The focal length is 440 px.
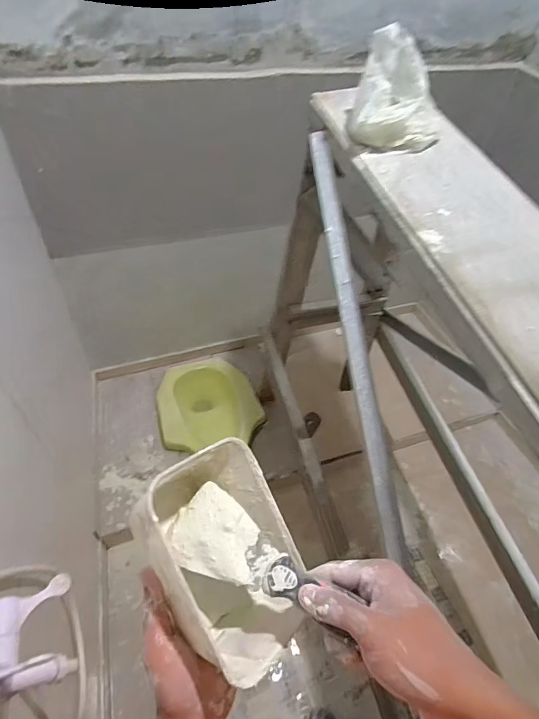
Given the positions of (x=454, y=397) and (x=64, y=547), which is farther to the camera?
(x=454, y=397)

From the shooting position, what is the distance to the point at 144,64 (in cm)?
106.9

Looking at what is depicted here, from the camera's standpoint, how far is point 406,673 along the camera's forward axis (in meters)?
0.279

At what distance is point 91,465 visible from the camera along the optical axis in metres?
1.400

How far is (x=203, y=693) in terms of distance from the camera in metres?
0.359

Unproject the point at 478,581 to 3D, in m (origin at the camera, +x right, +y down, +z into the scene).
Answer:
(0.625, 0.664, 1.303)

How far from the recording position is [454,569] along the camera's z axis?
4.456ft

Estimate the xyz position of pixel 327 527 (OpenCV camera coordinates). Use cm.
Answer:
(13.2, 38.1, 98.8)

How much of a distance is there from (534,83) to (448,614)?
167.5 centimetres

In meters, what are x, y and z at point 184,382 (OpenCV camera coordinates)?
(-0.321, 0.086, 1.652)

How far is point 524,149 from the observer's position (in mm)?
1448

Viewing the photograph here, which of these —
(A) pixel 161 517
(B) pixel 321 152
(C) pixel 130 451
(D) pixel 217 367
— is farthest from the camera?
(D) pixel 217 367

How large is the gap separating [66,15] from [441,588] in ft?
5.920

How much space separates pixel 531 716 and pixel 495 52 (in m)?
1.716

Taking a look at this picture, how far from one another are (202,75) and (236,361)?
1.003 m

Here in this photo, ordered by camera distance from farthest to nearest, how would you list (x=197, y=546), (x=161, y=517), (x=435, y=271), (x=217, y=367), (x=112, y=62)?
(x=217, y=367) > (x=112, y=62) > (x=435, y=271) > (x=161, y=517) > (x=197, y=546)

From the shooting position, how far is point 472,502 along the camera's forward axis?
1091 mm

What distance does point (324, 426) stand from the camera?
164.0cm

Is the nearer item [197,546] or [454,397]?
[197,546]

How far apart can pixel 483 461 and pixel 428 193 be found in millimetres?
1246

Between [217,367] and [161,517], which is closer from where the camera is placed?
[161,517]

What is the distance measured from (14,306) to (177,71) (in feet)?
2.354

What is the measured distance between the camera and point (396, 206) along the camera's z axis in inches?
25.03
